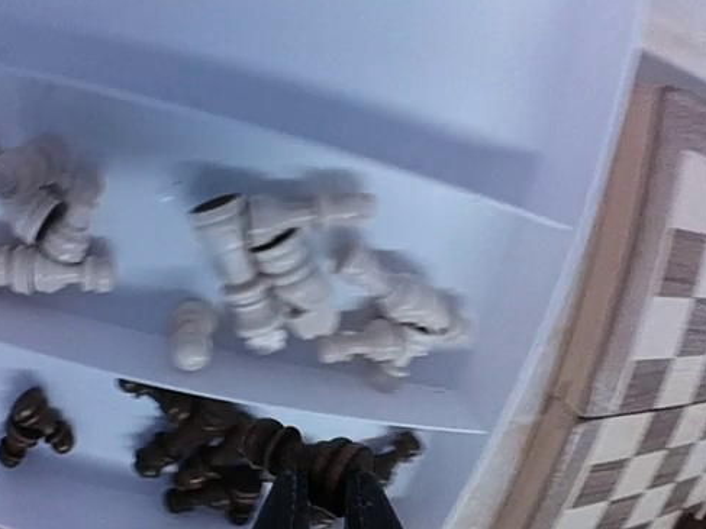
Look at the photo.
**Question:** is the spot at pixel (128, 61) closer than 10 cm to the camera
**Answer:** No

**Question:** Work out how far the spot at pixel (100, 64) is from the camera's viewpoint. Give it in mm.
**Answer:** 140

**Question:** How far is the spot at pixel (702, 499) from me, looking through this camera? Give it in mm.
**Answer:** 274

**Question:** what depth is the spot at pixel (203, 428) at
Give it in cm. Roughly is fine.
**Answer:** 17

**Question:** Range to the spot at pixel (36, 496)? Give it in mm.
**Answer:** 161

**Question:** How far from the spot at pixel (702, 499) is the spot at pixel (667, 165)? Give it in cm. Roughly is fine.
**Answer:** 25

